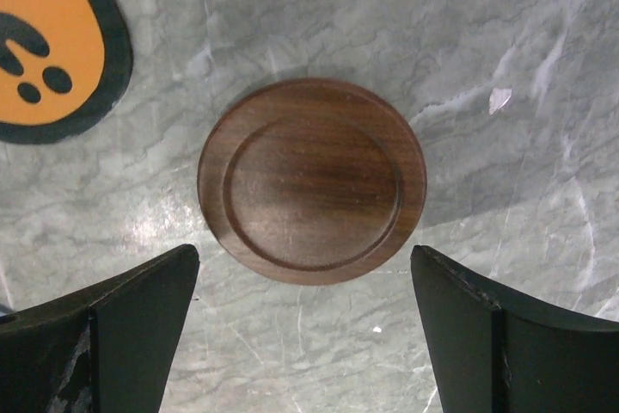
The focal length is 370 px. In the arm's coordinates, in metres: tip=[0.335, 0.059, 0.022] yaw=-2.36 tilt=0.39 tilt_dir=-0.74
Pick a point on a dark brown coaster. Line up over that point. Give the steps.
Dark brown coaster: pixel (312, 182)
Spot straight below the gripper: (304, 241)
Offset right in the picture ~ 0.003 m
Offset up in the picture ~ 0.028 m
Picture right, in the arm's axes = (cos(yaw), sin(yaw)) = (cos(-2.36), sin(-2.36)) = (-0.710, -0.704)
Picture up, in the arm's axes = (-sin(yaw), cos(yaw)) = (0.704, -0.710)
Move = offset right * picture right + offset up * picture up = 0.003 * (-0.710, -0.704) + 0.028 * (0.704, -0.710) = (0.018, -0.022) m
Target = tip + move = (0.335, 0.059) + (0.018, -0.022) = (0.353, 0.037) m
Length of the move = sqrt(0.018**2 + (-0.022)**2) = 0.028 m
Lined up to begin with (within 0.02 m)? 0.028 >= 0.02, so no
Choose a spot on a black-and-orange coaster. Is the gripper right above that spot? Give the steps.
Black-and-orange coaster: pixel (39, 55)
Spot straight below the gripper: (304, 241)
Offset right in the picture ~ -0.089 m
Offset up in the picture ~ 0.073 m
Picture right, in the arm's axes = (cos(yaw), sin(yaw)) = (cos(-2.36), sin(-2.36)) = (-0.710, -0.704)
Picture up, in the arm's axes = (-sin(yaw), cos(yaw)) = (0.704, -0.710)
Move = offset right * picture right + offset up * picture up = -0.089 * (-0.710, -0.704) + 0.073 * (0.704, -0.710) = (0.115, 0.011) m
Target = tip + move = (0.335, 0.059) + (0.115, 0.011) = (0.450, 0.070) m
Length of the move = sqrt(0.115**2 + 0.011**2) = 0.116 m
Lined up (within 0.02 m)? 0.116 >= 0.02, so no
